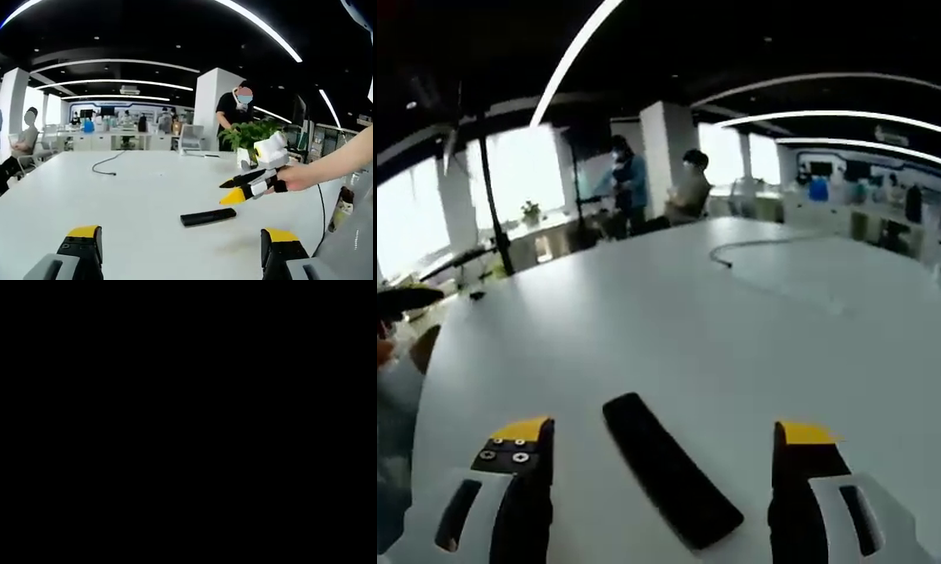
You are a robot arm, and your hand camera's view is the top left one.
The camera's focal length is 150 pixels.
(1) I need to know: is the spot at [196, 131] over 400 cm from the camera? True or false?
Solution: False
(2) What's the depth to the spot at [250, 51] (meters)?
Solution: 2.322 m
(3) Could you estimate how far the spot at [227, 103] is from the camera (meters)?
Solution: 1.642 m
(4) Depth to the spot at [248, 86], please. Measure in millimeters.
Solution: 1562 mm
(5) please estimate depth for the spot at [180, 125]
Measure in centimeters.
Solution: 316.7 cm
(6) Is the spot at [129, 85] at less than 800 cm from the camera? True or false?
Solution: True
